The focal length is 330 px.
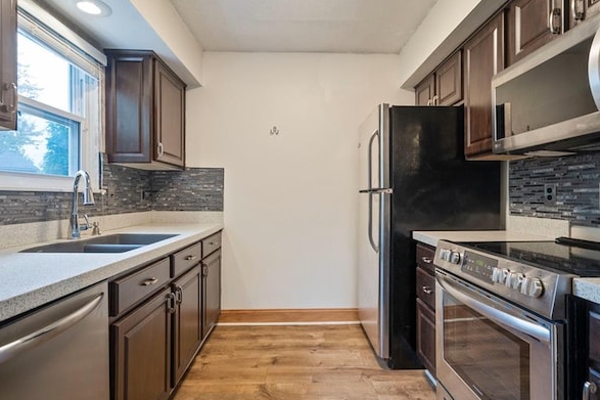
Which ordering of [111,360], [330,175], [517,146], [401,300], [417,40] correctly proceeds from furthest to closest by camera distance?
[330,175]
[417,40]
[401,300]
[517,146]
[111,360]

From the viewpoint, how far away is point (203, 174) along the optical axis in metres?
3.02

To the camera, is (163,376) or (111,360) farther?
(163,376)

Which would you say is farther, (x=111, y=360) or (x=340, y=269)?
(x=340, y=269)

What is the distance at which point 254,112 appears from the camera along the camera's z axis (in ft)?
9.92

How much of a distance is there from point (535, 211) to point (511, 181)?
10.0 inches

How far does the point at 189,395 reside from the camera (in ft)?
6.17

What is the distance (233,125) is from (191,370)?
200 cm

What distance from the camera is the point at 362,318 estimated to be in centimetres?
269

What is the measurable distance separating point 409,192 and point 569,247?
837 mm

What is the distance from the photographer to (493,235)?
1802mm

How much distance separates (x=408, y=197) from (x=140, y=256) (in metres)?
1.51

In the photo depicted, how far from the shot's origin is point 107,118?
2.33 meters

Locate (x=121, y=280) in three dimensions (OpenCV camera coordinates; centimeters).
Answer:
(-65, 29, 122)

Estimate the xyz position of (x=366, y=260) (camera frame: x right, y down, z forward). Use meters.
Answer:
(0.51, 0.46, 2.50)

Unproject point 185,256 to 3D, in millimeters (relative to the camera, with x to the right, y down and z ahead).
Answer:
(-675, 332, 1959)

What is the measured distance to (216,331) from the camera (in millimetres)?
2766

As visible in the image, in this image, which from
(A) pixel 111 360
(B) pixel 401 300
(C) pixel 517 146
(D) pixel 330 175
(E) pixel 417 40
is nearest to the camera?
(A) pixel 111 360

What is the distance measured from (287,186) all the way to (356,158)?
68 centimetres

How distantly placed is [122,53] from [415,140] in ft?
6.79

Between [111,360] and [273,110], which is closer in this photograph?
[111,360]

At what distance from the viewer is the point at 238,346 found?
98.2 inches

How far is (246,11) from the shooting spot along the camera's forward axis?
235cm
